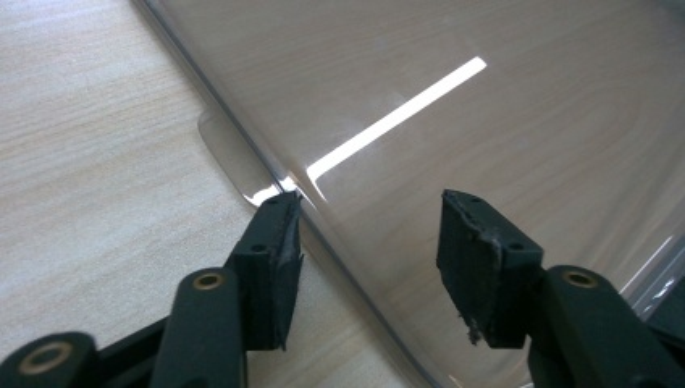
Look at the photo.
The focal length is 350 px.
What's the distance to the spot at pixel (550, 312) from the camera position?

about 6 centimeters

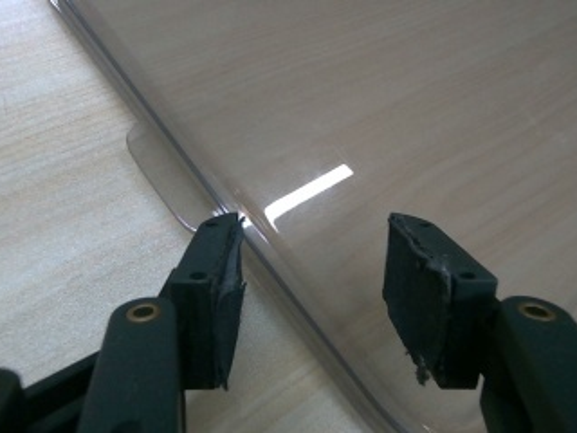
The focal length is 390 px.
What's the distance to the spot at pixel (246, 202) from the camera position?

about 11 centimeters

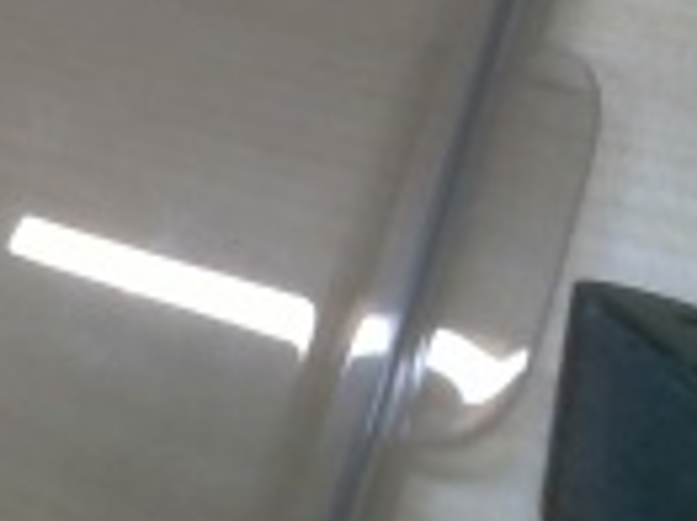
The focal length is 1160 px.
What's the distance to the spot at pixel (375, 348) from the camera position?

about 13 centimeters

